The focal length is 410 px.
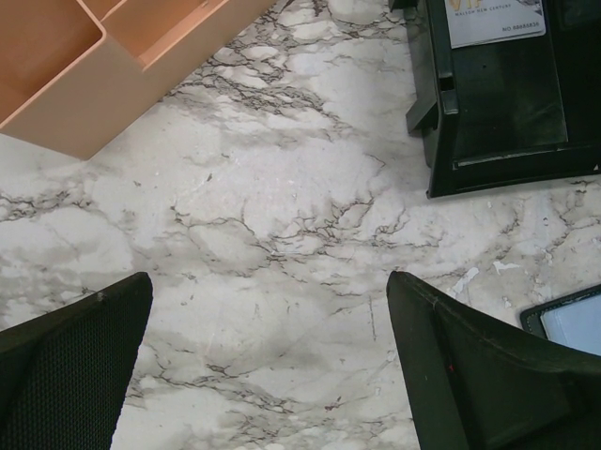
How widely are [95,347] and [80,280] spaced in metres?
0.231

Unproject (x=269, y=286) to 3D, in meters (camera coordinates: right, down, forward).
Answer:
(-0.023, 0.045, 0.296)

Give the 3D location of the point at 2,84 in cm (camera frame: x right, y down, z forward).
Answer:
(-19.9, -9.4, 26.4)

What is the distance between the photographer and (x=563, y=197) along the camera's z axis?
29.0 cm

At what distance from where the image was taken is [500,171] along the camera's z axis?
0.252m

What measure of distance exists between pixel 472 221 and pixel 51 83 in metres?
0.278

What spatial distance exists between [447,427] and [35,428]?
9.0 cm

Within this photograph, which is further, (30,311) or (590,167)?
(30,311)

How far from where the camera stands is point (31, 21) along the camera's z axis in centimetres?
24.9

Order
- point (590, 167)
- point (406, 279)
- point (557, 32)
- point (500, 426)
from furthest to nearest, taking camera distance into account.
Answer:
1. point (557, 32)
2. point (590, 167)
3. point (406, 279)
4. point (500, 426)

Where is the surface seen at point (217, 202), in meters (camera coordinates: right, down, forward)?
(-0.062, -0.017, 0.300)

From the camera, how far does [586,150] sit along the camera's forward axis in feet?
0.804

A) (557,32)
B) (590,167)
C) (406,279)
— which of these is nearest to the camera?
(406,279)

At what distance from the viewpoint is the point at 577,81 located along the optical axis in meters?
0.271

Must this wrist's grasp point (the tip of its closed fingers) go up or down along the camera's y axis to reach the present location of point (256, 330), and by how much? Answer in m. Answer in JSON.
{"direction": "down", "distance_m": 0.057}

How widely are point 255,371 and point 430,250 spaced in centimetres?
15.3

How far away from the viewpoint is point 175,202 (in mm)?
301

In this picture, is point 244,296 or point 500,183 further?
point 244,296

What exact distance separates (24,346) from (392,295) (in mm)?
111

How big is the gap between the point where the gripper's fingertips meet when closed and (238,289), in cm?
15.5

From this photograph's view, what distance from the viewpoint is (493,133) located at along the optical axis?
0.953ft

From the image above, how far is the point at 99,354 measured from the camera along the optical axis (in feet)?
0.342

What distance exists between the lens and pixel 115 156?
0.304m

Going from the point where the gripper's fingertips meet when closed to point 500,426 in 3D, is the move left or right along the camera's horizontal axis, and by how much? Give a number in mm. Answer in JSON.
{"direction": "right", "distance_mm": 48}

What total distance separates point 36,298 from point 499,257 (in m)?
0.344

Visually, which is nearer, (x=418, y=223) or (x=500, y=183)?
(x=500, y=183)

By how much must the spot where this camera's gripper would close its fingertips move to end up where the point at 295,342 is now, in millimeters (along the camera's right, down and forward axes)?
(7, 65, 145)
